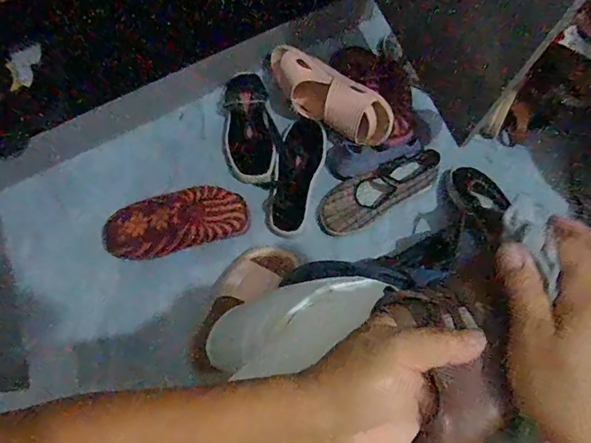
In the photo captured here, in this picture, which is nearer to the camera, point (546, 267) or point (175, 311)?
point (546, 267)

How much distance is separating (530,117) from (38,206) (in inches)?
34.34

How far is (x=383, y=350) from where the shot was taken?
0.797 ft

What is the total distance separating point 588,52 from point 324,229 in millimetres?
492

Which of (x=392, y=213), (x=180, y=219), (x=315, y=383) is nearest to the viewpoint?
(x=315, y=383)

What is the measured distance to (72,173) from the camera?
78.7cm

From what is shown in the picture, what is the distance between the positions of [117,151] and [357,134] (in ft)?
1.430

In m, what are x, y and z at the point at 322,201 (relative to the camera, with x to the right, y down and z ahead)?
(0.048, -0.035, 0.786)

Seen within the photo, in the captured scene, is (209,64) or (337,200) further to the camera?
(209,64)

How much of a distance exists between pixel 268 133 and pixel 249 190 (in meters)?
0.116

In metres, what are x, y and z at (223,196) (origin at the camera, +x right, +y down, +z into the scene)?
(-0.118, -0.041, 0.734)

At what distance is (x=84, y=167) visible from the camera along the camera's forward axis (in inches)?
31.32

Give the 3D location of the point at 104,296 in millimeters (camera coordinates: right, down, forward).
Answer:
(-317, 125, 737)

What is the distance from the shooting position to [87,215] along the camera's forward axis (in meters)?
0.773

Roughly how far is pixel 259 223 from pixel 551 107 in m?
0.538

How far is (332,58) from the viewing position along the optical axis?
904mm

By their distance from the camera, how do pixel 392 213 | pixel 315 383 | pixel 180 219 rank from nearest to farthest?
pixel 315 383
pixel 180 219
pixel 392 213

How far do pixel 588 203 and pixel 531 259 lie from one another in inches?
24.05

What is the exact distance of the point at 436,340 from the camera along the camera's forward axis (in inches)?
9.64

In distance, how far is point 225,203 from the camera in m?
0.733

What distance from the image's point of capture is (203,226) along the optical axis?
70.8 cm

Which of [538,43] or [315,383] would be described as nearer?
[315,383]

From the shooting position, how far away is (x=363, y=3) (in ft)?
2.835
